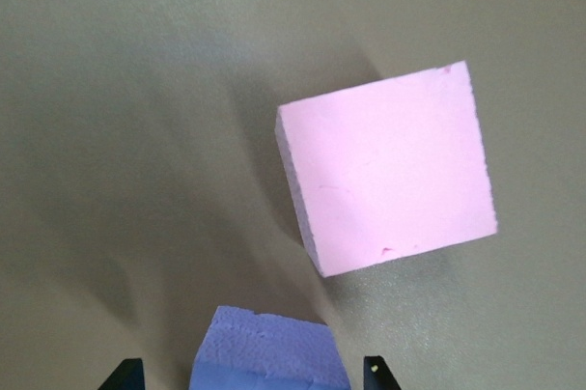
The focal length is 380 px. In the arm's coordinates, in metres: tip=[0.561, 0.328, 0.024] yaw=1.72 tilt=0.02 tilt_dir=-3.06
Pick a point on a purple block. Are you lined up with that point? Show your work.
Purple block: pixel (267, 389)
Where the gripper would land: (254, 362)
Gap right in the image ≈ 0.006 m
Gap up in the image ≈ 0.006 m, ignoring height (the point only appears below the landing spot because of the viewpoint)
Image right, in the arm's axes = (cos(yaw), sin(yaw)) = (cos(1.72), sin(1.72)) = (-0.149, 0.989)
Image up, in the arm's axes = (-sin(yaw), cos(yaw)) = (-0.989, -0.149)
Move = gap right * image right + gap up * image up = 0.006 * (-0.149, 0.989) + 0.006 * (-0.989, -0.149) = (-0.007, 0.005) m
Target = tip + move = (0.561, 0.328) + (-0.007, 0.005) = (0.554, 0.333) m
Length of the move = sqrt((-0.007)^2 + 0.005^2) = 0.009 m
Lined up (within 0.02 m)? 0.009 < 0.02, so yes
